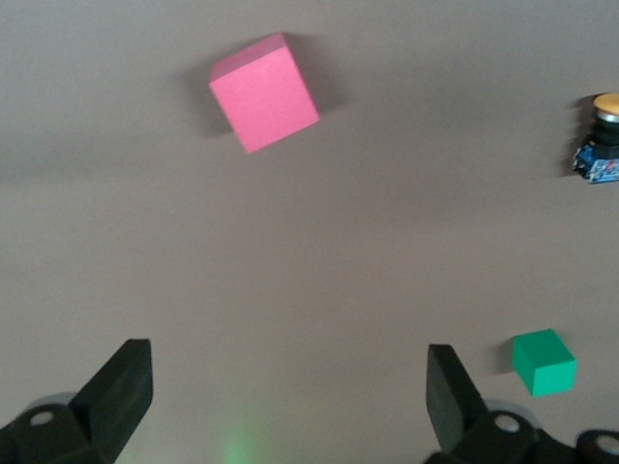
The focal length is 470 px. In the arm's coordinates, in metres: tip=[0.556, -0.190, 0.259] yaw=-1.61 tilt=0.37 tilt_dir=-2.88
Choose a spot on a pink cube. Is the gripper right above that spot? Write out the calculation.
Pink cube: pixel (258, 85)
Going straight down, the gripper lands at: (270, 132)
Error right in the picture ≈ -0.007 m
Error up in the picture ≈ 0.055 m
Picture right, in the arm's axes = (cos(yaw), sin(yaw)) = (cos(-1.61), sin(-1.61)) = (-0.039, -0.999)
Picture up, in the arm's axes = (-sin(yaw), cos(yaw)) = (0.999, -0.039)
Move = error right × picture right + error up × picture up = -0.007 × (-0.039, -0.999) + 0.055 × (0.999, -0.039) = (0.055, 0.005) m
Goal = tip + move = (0.556, -0.190) + (0.055, 0.005) = (0.611, -0.185) m
Distance to move = √(0.055² + 0.005²) = 0.055 m
Lined up (within 0.02 m)? 0.055 ≥ 0.02, so no
